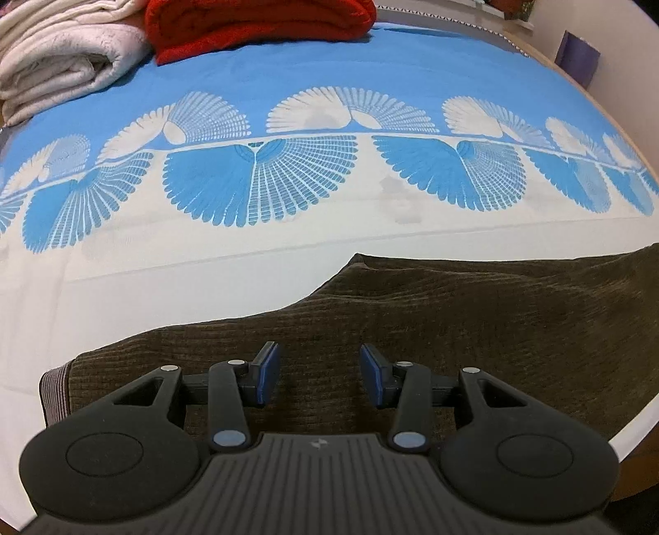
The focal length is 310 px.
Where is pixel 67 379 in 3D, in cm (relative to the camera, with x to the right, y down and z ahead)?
(-21.4, 8.7, 18.1)

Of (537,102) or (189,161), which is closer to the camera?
(189,161)

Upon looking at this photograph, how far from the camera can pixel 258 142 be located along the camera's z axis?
0.400 meters

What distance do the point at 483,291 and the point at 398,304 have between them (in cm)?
8.0

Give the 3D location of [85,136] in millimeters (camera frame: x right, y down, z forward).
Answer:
(-468, -275, 425)

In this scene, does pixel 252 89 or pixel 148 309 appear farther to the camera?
pixel 252 89

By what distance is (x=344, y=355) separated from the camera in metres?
0.225

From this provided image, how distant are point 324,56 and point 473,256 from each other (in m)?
0.556

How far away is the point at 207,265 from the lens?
30.4cm

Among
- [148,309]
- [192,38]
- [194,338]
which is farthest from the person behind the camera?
[192,38]

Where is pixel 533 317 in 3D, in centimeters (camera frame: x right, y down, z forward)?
(19.6, 3.9, 23.3)

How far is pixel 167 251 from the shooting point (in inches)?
12.18

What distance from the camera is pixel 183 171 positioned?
1.211 feet

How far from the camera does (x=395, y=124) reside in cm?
43.8

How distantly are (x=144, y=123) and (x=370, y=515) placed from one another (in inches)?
23.38

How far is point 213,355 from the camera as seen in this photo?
0.223 m

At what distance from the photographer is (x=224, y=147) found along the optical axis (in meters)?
0.394

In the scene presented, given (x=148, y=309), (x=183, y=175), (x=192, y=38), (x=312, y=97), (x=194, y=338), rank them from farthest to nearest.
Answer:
1. (x=192, y=38)
2. (x=312, y=97)
3. (x=183, y=175)
4. (x=148, y=309)
5. (x=194, y=338)

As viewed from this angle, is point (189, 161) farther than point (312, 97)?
No

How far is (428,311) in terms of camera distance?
23.4cm

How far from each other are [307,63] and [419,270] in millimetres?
544

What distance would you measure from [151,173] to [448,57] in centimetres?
78.3

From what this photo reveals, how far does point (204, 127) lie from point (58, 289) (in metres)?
0.319
